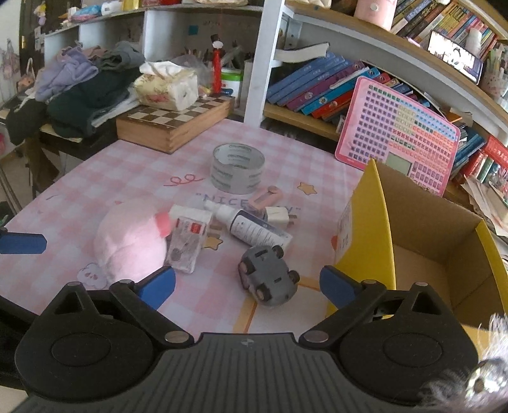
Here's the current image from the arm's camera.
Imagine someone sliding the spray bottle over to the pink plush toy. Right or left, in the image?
left
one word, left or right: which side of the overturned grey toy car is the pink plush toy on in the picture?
left
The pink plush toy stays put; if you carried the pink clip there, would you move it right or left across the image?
left
